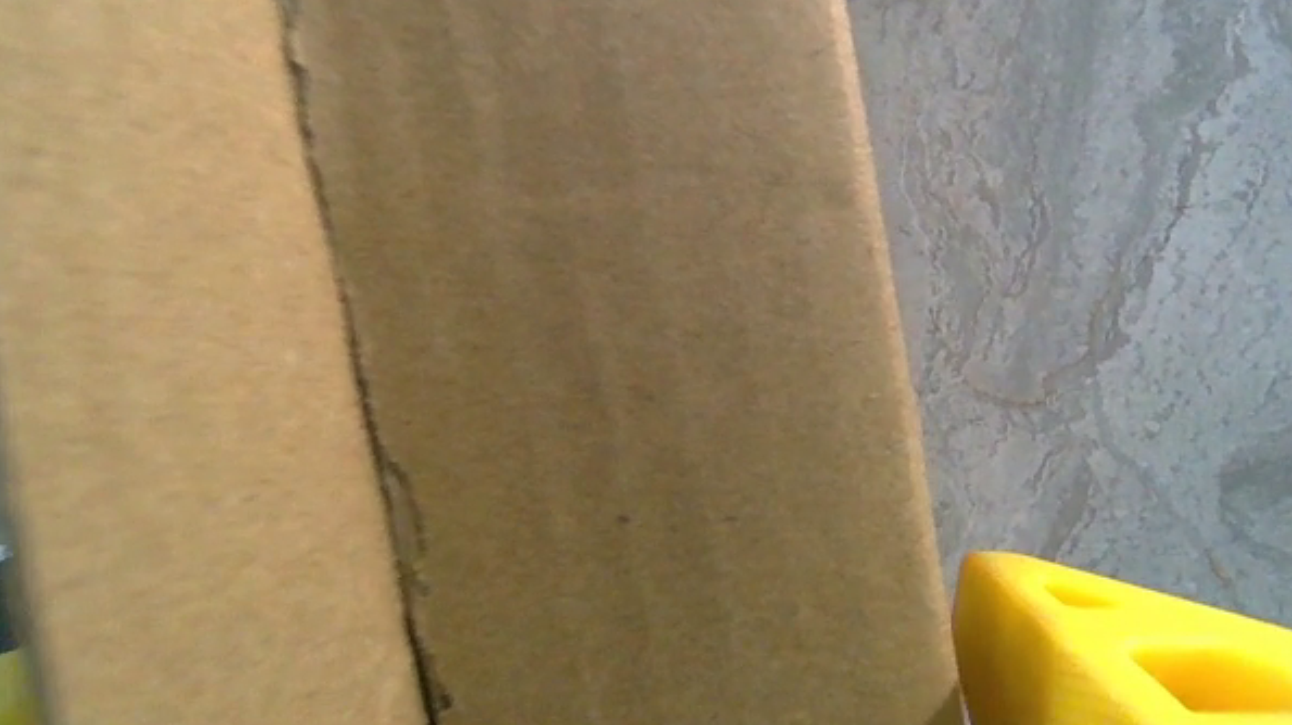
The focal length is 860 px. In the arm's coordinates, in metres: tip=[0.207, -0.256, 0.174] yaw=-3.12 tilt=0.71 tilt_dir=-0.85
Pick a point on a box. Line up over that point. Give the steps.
Box: at (457, 430)
Where the gripper would land: (661, 606)
Gap right in the picture ≈ 0.002 m
Gap up in the picture ≈ 0.022 m
Picture right, in the arm's axes = (cos(yaw), sin(yaw)) = (cos(-3.12), sin(-3.12)) = (-1.000, -0.022)
Picture up, in the arm's axes = (-sin(yaw), cos(yaw)) = (0.022, -1.000)
Move = gap right · picture right + gap up · picture up = 0.002 · (-1.000, -0.022) + 0.022 · (0.022, -1.000) = (-0.002, -0.022) m
Target = tip + move = (0.207, -0.256) + (-0.002, -0.022) = (0.205, -0.278) m
Distance to move = √((-0.002)² + (-0.022)²) = 0.022 m
Lined up already (within 0.02 m)? 0.022 ≥ 0.02, so no
